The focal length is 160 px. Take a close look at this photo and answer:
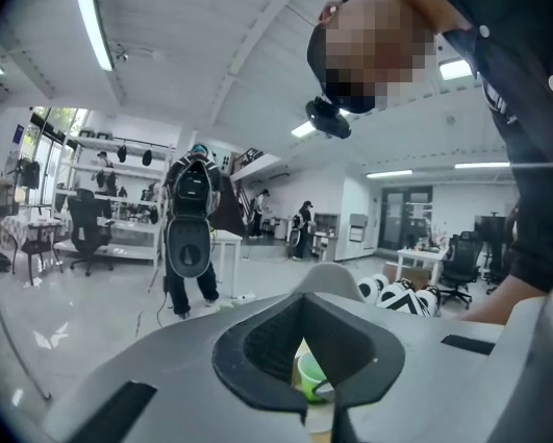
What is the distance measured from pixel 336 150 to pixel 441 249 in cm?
318.2

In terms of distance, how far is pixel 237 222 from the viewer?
567.4 centimetres

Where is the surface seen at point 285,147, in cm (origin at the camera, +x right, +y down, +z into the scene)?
(20.8, -190.3, 382.3)

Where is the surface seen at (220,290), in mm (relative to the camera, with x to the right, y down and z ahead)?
(-745, 891, 1960)

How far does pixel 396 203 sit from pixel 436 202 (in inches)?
54.60

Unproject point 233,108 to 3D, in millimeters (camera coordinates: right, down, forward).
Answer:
(-827, -2013, 2485)

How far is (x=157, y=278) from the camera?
1974 millimetres

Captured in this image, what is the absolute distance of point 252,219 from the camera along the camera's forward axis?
198.39 inches

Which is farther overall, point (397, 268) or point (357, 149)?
point (357, 149)

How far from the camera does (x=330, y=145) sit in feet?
10.845

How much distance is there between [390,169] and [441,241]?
7.593 ft

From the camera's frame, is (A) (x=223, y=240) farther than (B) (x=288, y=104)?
No

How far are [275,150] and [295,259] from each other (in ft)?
9.251

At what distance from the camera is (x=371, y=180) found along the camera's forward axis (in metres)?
4.530

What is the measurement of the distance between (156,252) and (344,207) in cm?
414.2

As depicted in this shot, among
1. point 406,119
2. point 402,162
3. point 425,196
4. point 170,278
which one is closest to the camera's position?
point 170,278

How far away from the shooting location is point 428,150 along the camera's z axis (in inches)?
91.30

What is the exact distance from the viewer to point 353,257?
4.280 m

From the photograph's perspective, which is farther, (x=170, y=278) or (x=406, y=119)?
(x=406, y=119)

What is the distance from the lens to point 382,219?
4920 millimetres

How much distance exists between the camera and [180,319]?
1.268 metres

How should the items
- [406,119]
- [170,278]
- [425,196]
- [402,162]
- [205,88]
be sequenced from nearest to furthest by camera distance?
[170,278] < [406,119] < [205,88] < [402,162] < [425,196]

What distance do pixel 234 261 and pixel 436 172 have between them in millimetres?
5215
